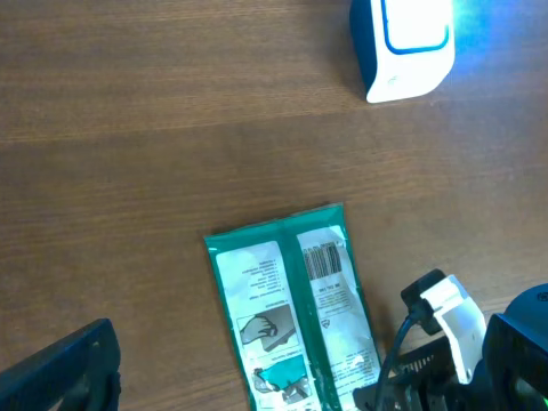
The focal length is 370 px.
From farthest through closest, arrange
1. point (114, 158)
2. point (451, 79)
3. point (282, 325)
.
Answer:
point (451, 79)
point (114, 158)
point (282, 325)

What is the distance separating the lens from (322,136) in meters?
0.403

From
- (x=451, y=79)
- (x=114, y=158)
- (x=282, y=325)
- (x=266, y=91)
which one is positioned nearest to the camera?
(x=282, y=325)

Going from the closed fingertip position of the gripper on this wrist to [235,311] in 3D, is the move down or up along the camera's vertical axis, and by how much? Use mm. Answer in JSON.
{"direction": "down", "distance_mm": 65}

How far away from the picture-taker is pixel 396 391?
0.903 ft

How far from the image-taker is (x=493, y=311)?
397 millimetres

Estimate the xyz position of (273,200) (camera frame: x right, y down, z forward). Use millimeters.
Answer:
(0, -5, 385)

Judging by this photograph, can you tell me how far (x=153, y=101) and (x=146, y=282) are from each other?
18.0 cm

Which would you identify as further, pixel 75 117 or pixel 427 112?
pixel 427 112

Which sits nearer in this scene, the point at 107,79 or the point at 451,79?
the point at 107,79

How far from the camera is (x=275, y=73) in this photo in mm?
407

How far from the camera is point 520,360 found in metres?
0.075

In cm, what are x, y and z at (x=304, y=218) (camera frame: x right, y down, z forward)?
(3.1, 1.3, 37.5)

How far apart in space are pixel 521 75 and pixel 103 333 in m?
0.548

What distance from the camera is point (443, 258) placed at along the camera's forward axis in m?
0.399

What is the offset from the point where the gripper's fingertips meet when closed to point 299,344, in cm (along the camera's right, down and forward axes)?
(1.8, 9.7, 25.3)

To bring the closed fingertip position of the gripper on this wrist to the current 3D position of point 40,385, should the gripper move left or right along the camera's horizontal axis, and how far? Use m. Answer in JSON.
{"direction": "left", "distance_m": 0.050}

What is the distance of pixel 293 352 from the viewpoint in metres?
0.345

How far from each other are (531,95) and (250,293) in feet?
1.415

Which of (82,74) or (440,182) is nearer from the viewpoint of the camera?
(82,74)

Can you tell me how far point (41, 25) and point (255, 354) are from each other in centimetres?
38.0

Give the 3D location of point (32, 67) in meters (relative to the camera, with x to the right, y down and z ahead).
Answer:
(-0.232, -0.133, 0.374)

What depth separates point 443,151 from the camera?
420mm

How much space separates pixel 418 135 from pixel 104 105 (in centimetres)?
33.7

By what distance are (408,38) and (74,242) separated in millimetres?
374

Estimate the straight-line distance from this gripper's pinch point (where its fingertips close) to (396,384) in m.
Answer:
0.226

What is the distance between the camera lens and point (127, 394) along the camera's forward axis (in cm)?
33.9
